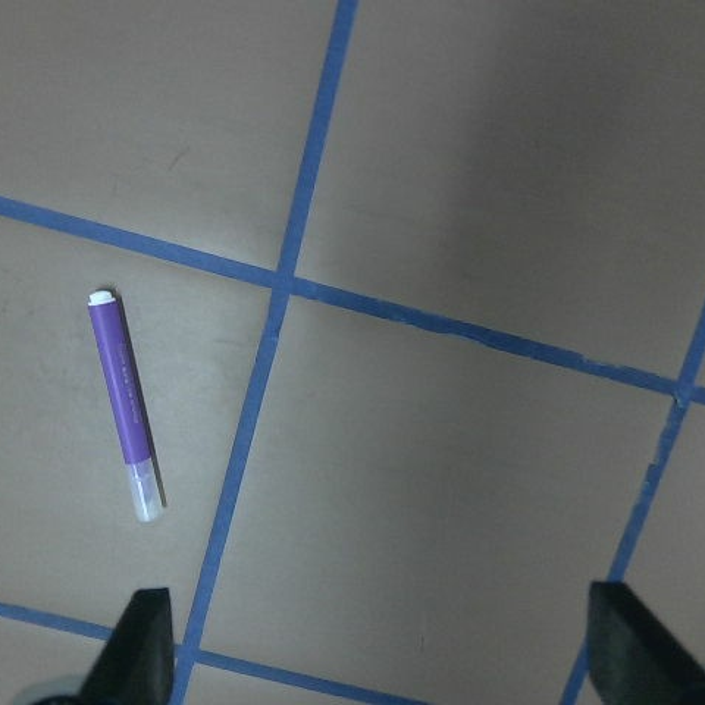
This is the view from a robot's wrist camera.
1. The purple pen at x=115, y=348: still ahead of the fingertips after they advance 400 mm in the direction they face? (Y/N)
N.
2. Tell me how to nudge the arm so it's aiming right at the purple pen. I need it in millimeters.
129 mm left, then 36 mm up.
